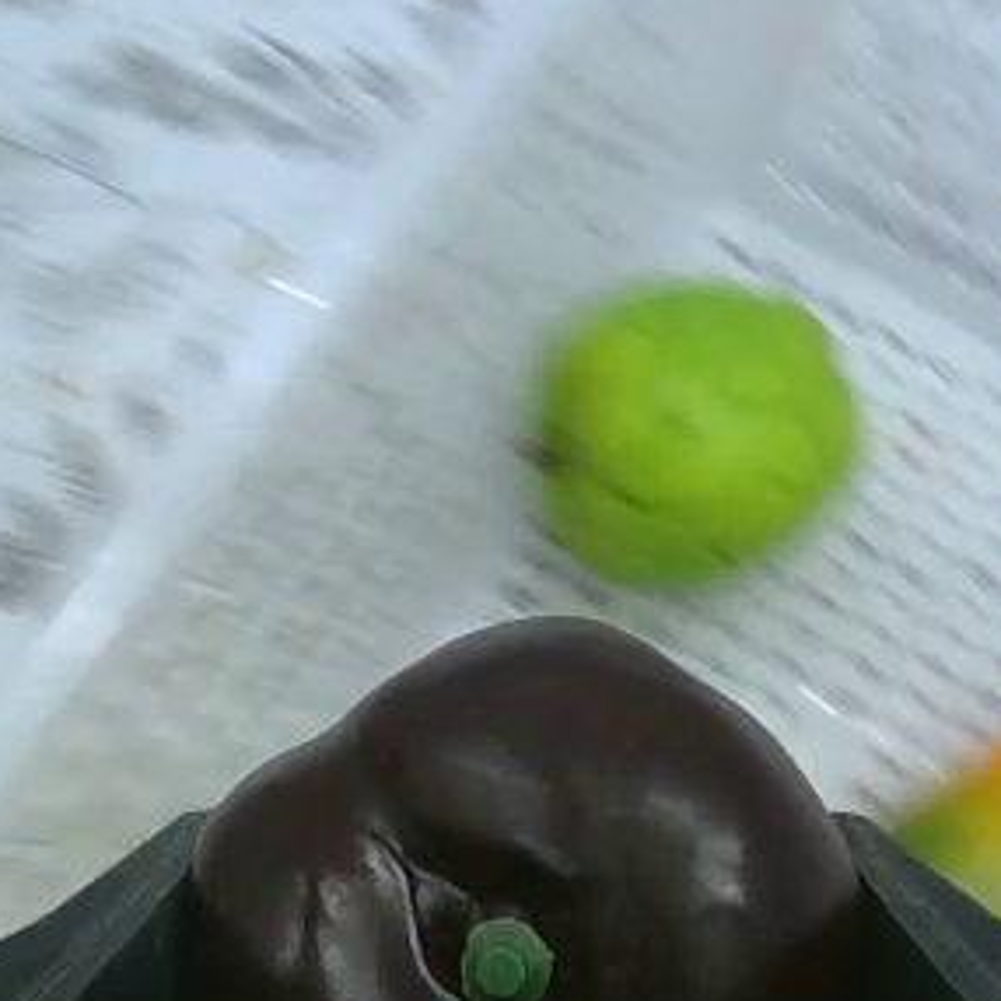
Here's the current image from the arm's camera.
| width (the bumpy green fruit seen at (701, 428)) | 2.6 inches. |
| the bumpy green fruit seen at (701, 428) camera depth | 10.9 inches. |
